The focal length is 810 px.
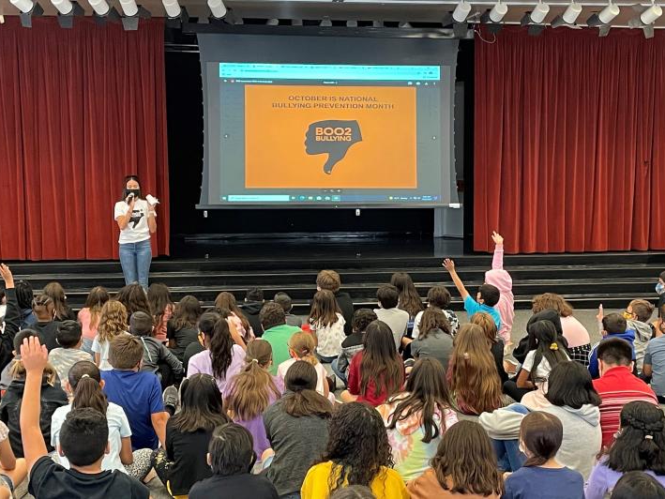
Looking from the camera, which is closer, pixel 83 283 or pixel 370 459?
pixel 370 459

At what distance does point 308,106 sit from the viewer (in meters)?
9.52

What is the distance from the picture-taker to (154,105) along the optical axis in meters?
9.74

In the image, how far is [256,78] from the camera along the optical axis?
371 inches

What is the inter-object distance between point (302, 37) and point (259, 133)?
1.22m

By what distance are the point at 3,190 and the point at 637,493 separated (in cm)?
881

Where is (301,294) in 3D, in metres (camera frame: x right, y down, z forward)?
(-0.34, 0.50, 8.96)

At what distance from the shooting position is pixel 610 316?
5.04m

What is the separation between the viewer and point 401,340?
19.1 ft

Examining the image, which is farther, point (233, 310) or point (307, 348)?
point (233, 310)

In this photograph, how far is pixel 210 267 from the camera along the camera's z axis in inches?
371

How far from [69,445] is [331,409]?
1.19 metres

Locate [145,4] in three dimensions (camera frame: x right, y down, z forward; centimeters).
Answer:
(-205, -269, 900)

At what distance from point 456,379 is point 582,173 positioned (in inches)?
249

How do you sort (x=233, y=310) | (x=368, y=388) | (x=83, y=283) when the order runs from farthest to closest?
1. (x=83, y=283)
2. (x=233, y=310)
3. (x=368, y=388)

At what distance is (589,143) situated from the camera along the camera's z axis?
10225 mm

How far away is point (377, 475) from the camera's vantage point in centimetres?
281

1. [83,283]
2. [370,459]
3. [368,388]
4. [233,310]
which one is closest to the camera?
[370,459]

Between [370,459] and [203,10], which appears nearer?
[370,459]

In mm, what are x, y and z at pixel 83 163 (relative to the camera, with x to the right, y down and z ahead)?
(-2950, -1016, 9729)

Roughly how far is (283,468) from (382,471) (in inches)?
23.9

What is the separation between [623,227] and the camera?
10310 mm

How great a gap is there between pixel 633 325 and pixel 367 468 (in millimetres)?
3466
